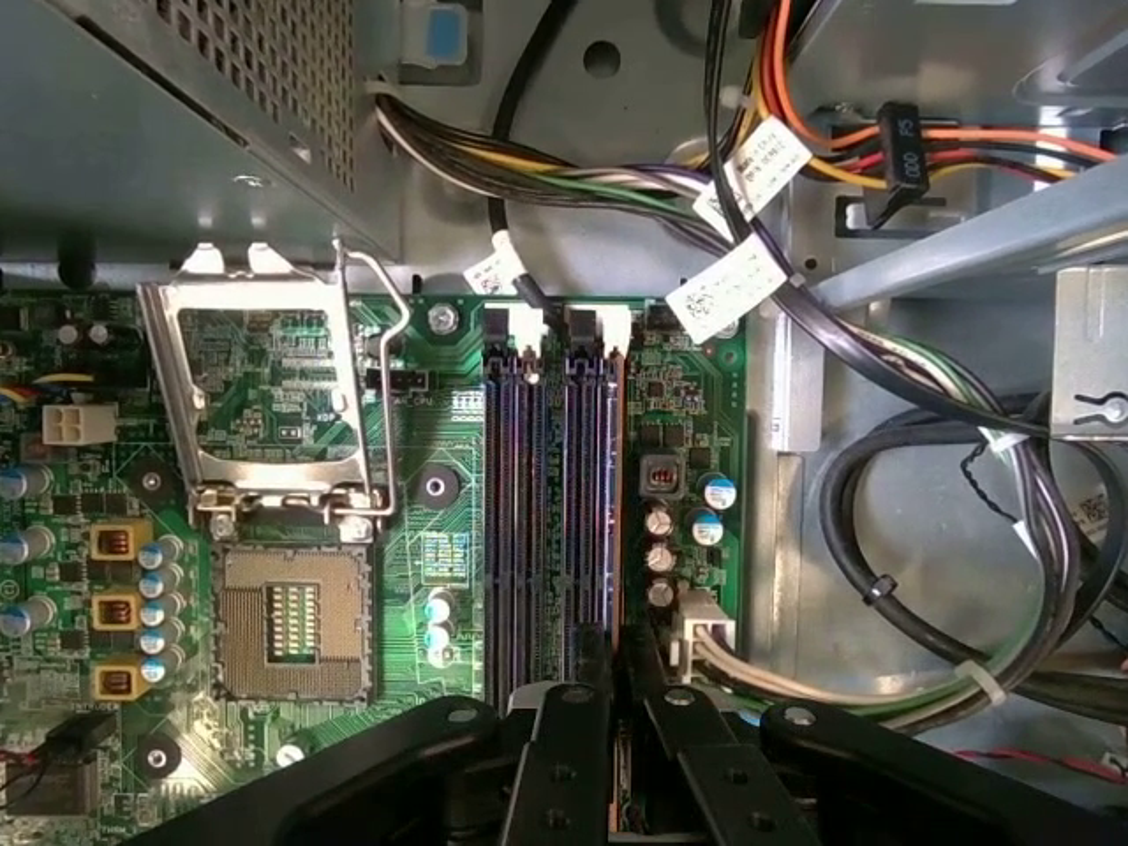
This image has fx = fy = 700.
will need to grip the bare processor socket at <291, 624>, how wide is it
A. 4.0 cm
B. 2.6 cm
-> A
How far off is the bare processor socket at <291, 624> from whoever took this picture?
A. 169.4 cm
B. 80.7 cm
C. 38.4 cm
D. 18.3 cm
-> D
